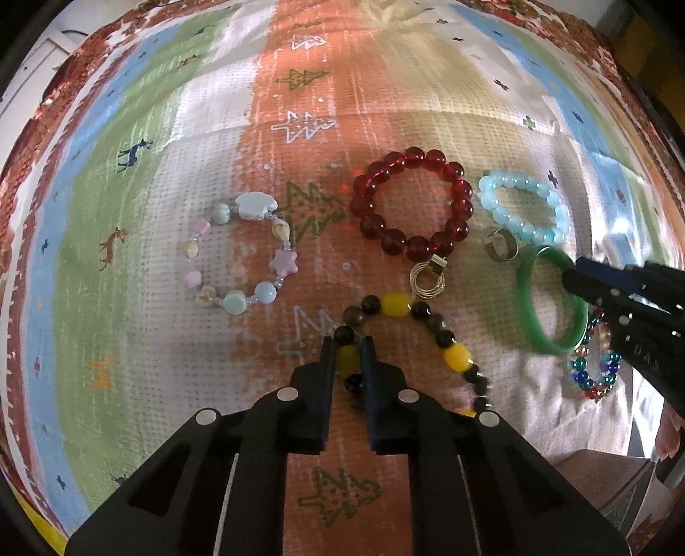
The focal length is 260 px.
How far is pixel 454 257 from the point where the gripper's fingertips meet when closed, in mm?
75

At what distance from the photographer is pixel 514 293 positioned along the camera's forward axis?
12.9 cm

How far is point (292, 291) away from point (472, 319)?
9.2 centimetres

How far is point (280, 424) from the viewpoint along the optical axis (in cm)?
6.6

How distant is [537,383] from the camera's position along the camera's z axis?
0.116m

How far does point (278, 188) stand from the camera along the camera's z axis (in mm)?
137

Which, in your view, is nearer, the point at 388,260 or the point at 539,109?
the point at 388,260

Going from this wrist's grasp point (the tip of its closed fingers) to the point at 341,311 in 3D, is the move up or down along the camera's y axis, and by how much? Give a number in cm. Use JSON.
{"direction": "up", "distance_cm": 2.1}

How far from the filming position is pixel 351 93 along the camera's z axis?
0.523 feet

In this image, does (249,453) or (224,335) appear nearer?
(249,453)

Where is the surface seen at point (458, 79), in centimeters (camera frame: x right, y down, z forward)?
(10.1, -18.4, 16.9)

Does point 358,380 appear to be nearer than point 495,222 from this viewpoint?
Yes

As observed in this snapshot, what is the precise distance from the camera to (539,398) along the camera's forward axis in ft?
0.374

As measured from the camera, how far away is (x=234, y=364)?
113 mm

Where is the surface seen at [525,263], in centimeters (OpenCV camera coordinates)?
(10.8, -1.2, 13.3)

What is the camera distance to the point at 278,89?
159mm

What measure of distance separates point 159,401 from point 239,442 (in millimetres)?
81

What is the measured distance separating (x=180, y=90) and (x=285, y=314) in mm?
223

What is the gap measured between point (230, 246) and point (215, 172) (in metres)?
0.055

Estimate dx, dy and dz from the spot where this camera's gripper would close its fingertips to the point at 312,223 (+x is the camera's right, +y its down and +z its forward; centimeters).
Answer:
(-1.8, -6.5, 0.3)

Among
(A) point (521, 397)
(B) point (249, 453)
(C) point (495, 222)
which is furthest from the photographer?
(C) point (495, 222)

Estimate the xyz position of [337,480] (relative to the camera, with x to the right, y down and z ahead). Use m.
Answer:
(-0.005, 0.097, 0.102)

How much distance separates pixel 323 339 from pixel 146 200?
0.485ft

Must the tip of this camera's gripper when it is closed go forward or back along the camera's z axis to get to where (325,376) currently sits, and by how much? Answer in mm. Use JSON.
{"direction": "back", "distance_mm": 40}

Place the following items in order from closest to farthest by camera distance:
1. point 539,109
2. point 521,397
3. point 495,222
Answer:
point 521,397
point 495,222
point 539,109

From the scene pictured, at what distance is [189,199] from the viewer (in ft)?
0.435

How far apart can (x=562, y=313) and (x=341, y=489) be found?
0.549 feet
